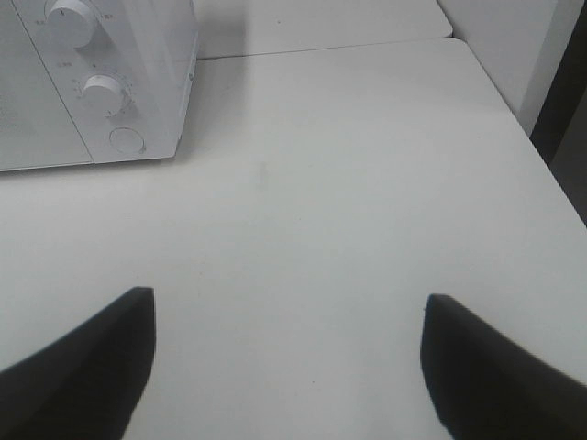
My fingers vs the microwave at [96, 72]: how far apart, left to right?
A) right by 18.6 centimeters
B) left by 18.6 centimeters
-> B
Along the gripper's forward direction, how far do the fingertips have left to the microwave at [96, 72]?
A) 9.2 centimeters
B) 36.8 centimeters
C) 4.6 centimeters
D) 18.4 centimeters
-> B
